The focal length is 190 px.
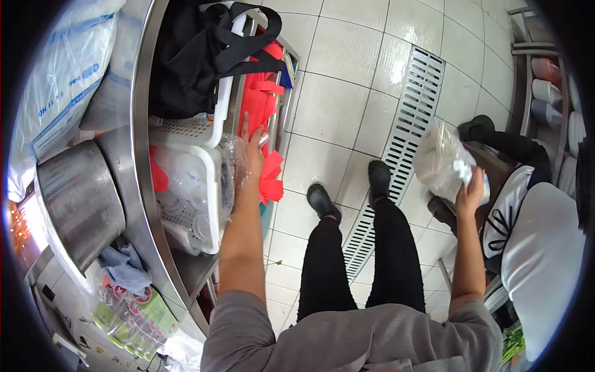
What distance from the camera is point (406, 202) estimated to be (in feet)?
3.007

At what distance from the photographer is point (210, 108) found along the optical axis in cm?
24.7

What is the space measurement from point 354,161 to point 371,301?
63.3 cm

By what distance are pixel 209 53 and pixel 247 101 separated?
11.09 inches

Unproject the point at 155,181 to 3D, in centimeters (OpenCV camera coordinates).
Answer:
(-28.1, -0.9, 28.8)

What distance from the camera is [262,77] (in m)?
0.446

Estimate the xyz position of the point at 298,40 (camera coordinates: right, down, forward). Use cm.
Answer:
(-1.2, -65.9, 67.6)

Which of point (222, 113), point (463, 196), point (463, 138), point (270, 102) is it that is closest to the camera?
point (222, 113)

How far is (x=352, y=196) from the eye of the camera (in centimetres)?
97.5

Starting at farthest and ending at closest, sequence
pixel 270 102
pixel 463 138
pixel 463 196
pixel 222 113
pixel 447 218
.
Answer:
1. pixel 447 218
2. pixel 463 138
3. pixel 270 102
4. pixel 463 196
5. pixel 222 113

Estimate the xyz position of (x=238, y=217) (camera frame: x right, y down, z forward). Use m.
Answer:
(-0.130, 0.064, 0.377)

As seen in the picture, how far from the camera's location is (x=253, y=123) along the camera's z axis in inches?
19.13

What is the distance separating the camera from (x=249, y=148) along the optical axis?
466 mm

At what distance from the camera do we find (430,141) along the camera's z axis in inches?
16.59

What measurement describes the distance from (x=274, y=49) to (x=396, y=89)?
606mm

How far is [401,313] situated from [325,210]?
2.469 feet

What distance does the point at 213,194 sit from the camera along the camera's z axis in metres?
0.279

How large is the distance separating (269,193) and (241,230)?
0.240 m

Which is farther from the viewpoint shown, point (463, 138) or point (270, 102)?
point (463, 138)

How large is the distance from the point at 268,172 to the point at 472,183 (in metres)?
0.544

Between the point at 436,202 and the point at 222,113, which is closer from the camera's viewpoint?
the point at 222,113

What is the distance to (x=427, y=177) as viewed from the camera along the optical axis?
42.1 cm

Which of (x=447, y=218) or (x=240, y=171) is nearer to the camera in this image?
(x=240, y=171)
